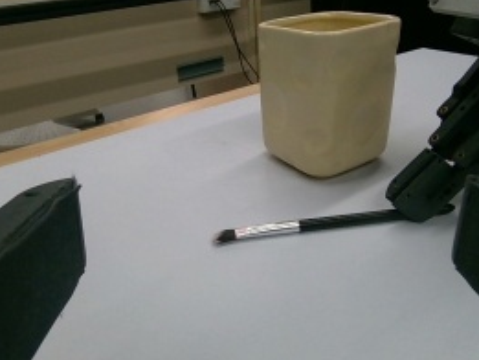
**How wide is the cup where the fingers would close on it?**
3.8 in

